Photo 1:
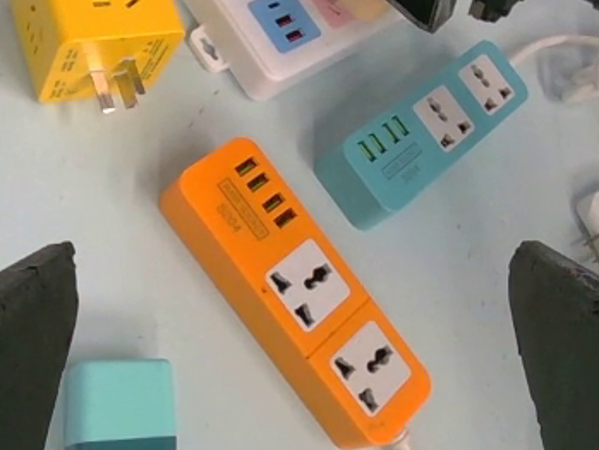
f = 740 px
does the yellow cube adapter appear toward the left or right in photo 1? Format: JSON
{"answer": "left"}

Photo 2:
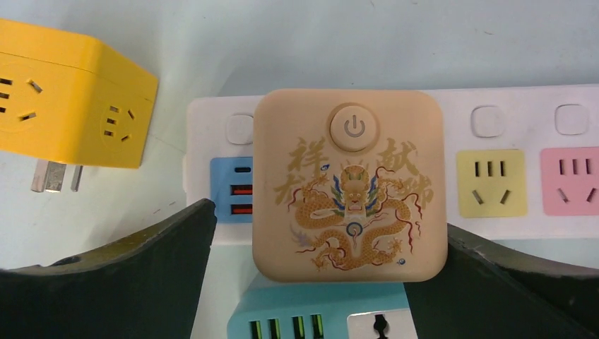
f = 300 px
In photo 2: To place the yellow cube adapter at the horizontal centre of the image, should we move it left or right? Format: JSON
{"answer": "right"}

